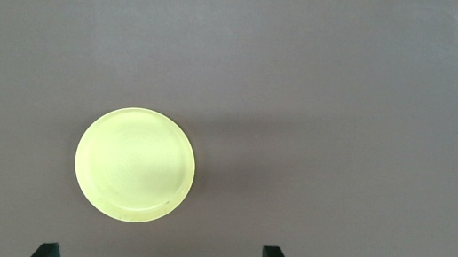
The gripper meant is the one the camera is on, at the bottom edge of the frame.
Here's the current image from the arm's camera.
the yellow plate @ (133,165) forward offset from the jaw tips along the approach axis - 38.5 cm.
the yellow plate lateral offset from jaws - Left: 7.1 cm.
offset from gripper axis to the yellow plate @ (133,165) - Left: 7.1 cm; down: 4.5 cm.
